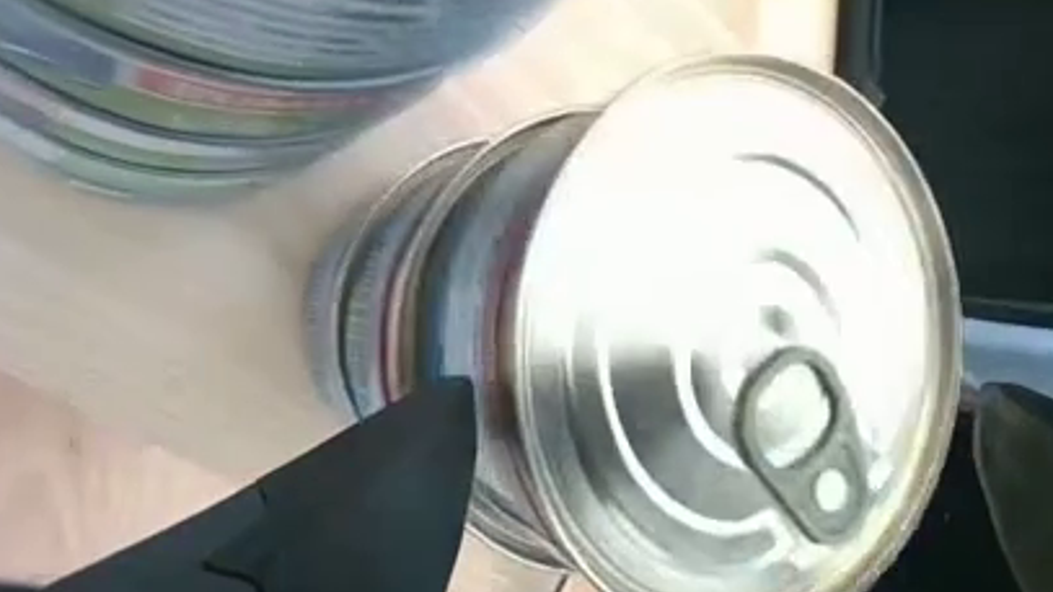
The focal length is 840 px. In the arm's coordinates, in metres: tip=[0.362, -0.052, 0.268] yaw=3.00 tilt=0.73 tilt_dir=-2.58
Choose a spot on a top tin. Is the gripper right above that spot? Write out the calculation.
Top tin: at (733, 365)
Spot straight below the gripper: (697, 416)
Gap right in the picture ≈ 0.006 m
Gap up in the picture ≈ 0.007 m
Picture right, in the arm's axes = (cos(yaw), sin(yaw)) = (cos(3.00), sin(3.00)) = (-0.990, 0.141)
Picture up, in the arm's axes = (-sin(yaw), cos(yaw)) = (-0.141, -0.990)
Move = gap right · picture right + gap up · picture up = 0.006 · (-0.990, 0.141) + 0.007 · (-0.141, -0.990) = (-0.007, -0.006) m
New position = tip + move = (0.362, -0.052) + (-0.007, -0.006) = (0.355, -0.058) m
Distance to move = √((-0.007)² + (-0.006)²) = 0.009 m
Lined up (within 0.02 m)? 0.009 < 0.02, so yes
